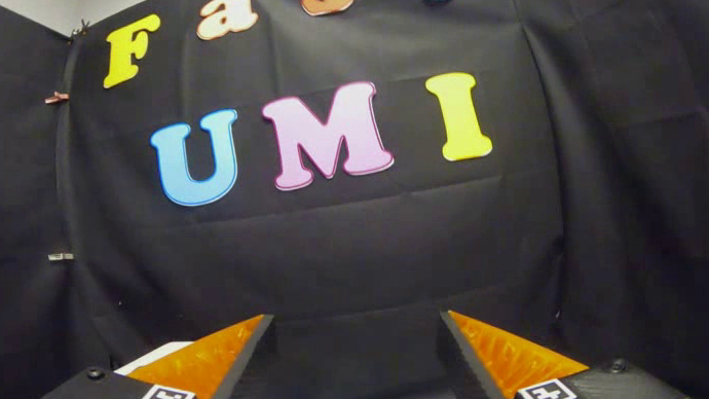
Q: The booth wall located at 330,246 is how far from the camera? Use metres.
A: 0.90 m
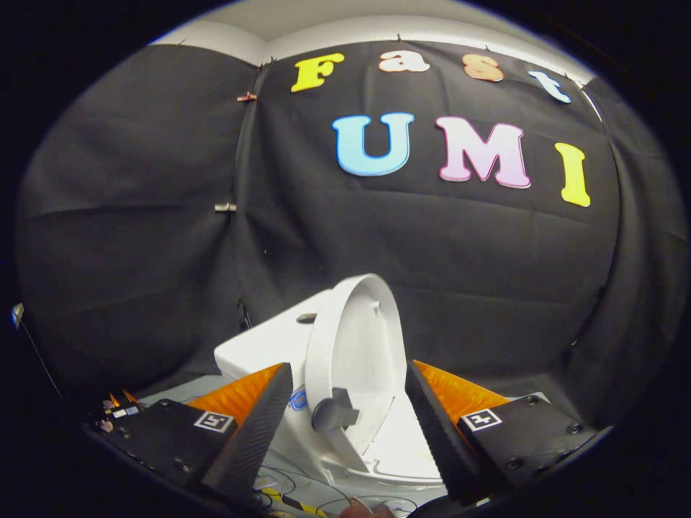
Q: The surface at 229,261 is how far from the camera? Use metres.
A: 1.07 m
